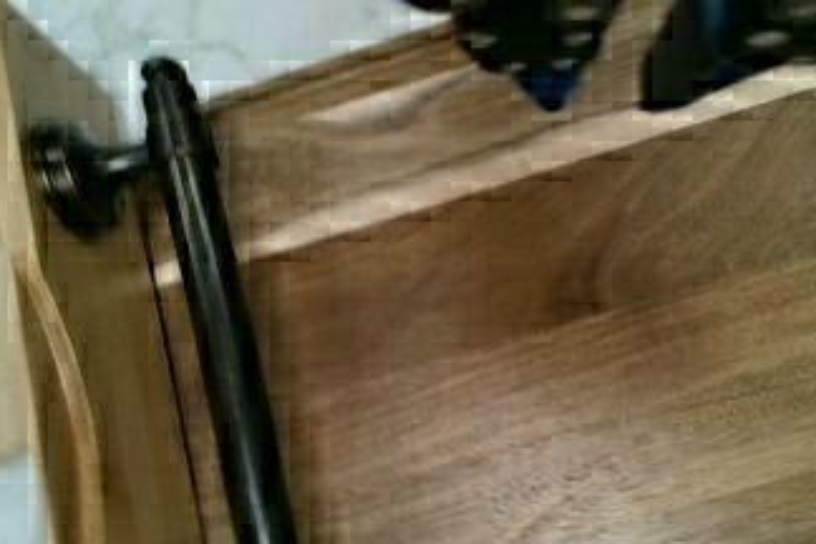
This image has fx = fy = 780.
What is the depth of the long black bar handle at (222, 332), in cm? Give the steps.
True size ≈ 2.0 cm
Opposite edges: (197, 338), (251, 326)
Size in pixels = √((251 - 197)² + (338 - 326)²) = 55 px
Distance = focal length · true size / size in pixels = 780 · 2.0 / 55 = 28.4 cm
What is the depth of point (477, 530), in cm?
32.8
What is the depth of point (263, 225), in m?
0.370
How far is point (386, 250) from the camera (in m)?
0.361
